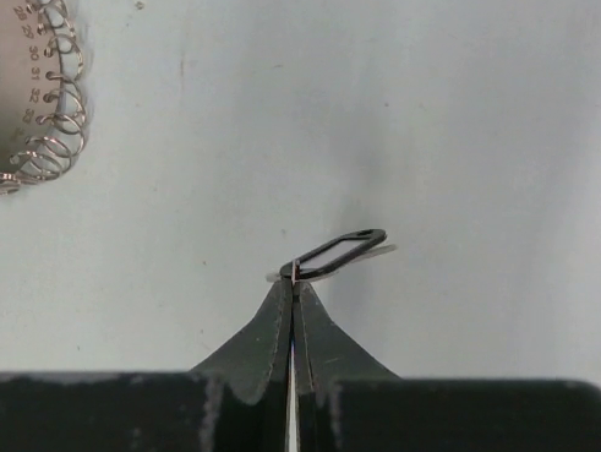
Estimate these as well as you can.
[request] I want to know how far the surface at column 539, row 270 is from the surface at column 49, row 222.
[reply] Best guess: 23.2 cm.
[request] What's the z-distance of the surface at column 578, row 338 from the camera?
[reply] 19.6 cm.
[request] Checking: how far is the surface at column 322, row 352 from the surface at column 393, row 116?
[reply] I get 14.1 cm.
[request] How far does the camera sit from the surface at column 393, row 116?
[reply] It's about 20.6 cm away.
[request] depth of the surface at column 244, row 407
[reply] Estimated at 4.1 cm.
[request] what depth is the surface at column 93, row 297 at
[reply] About 23.9 cm.
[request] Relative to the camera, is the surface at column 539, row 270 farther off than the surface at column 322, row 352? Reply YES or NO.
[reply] YES.
